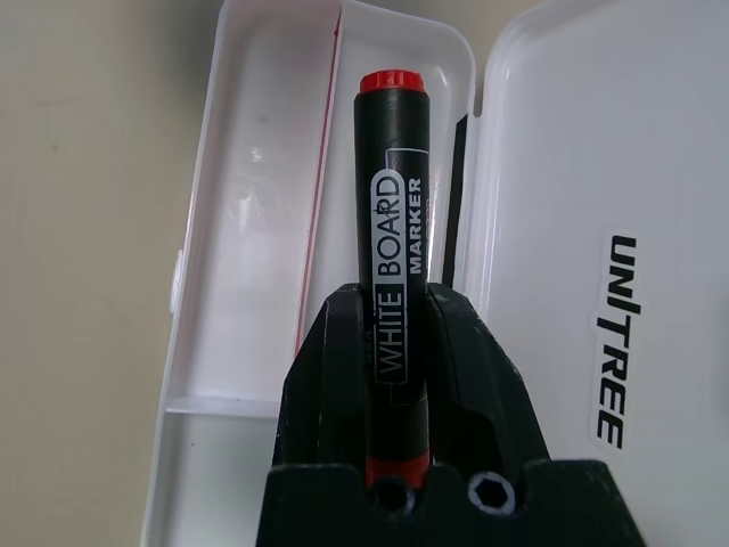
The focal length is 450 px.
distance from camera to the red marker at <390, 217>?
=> Approx. 4.0 in
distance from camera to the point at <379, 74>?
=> Approx. 3.9 in
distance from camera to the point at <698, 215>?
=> Approx. 4.1 in
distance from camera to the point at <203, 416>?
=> Approx. 5.5 in
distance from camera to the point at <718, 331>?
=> Approx. 3.9 in
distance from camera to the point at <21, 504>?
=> Approx. 5.1 in
